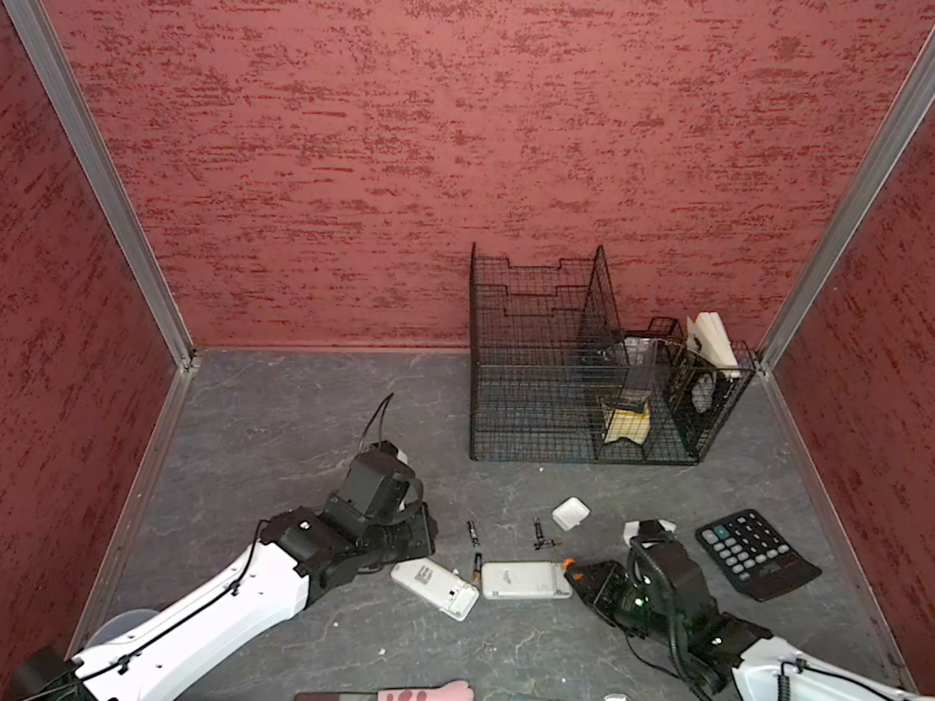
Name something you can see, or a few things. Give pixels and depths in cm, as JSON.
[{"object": "black calculator", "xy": [744, 544], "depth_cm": 95.2}, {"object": "black wire basket", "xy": [555, 376], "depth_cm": 120.5}, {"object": "white papers in basket", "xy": [705, 334], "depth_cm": 99.8}]
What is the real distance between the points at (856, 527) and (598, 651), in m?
0.514
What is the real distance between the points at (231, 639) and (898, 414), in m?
0.972
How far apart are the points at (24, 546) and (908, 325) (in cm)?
127.8
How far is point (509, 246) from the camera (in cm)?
107.7
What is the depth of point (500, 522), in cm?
99.3
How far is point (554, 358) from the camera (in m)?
1.244
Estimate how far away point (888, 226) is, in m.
0.954
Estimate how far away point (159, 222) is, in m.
1.052
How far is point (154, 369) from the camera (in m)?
1.184
